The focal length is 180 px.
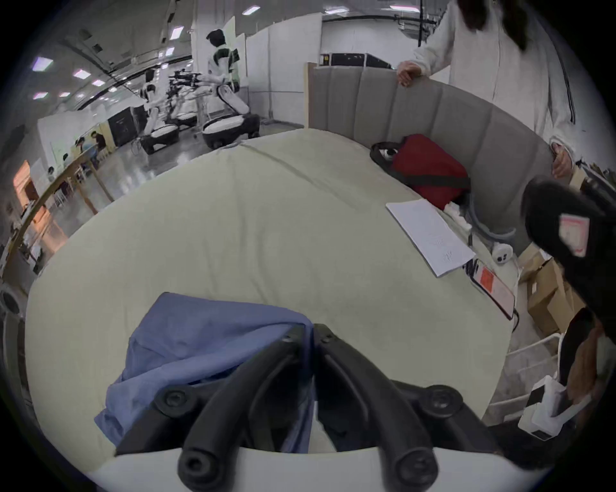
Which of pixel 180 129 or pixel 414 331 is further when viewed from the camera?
pixel 180 129

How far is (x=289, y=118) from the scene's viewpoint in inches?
94.01

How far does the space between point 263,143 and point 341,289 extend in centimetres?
70.4

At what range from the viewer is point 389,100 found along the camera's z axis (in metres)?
0.47

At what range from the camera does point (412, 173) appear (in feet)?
1.48

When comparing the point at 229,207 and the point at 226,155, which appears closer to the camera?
the point at 229,207

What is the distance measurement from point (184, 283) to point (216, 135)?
2.10 metres

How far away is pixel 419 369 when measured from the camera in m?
0.19

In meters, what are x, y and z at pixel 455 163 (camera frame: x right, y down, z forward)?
(0.392, -0.223, 0.349)

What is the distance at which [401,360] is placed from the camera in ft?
0.67

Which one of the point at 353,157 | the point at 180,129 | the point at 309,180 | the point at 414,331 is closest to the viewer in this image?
the point at 414,331

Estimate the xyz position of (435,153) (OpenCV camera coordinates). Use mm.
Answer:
(351, -257, 382)

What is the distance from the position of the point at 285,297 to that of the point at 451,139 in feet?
2.08

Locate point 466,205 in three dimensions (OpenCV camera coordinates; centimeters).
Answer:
(45.9, -11.8, 39.1)

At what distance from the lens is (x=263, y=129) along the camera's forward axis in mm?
2366

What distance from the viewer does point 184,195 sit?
43.9cm

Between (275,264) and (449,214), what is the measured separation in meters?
0.48

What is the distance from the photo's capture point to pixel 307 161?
0.56m

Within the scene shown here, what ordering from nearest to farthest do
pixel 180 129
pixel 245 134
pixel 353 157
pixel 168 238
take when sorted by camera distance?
1. pixel 168 238
2. pixel 353 157
3. pixel 245 134
4. pixel 180 129

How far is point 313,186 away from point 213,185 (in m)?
0.29

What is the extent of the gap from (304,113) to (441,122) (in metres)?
0.72

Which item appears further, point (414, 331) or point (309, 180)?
point (309, 180)

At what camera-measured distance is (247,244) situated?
1.076 ft
